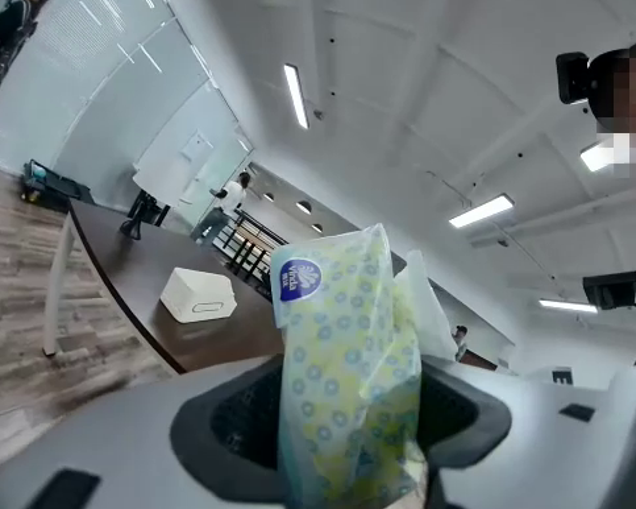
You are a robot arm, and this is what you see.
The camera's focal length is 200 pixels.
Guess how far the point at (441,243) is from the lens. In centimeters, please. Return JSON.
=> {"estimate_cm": 393}
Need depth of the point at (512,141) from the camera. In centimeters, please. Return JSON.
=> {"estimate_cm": 166}
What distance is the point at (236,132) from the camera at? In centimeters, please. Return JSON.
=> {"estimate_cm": 341}
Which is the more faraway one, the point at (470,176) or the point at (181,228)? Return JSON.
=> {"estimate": "point at (181,228)"}
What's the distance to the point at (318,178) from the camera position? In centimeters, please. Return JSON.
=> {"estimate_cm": 423}
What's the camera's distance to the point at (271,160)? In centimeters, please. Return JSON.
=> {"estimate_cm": 435}
